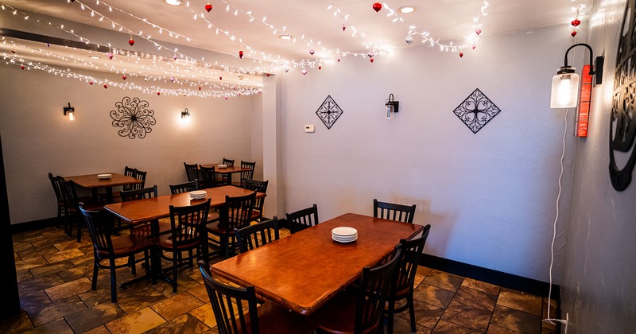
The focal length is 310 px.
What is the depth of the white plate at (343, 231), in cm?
240.4
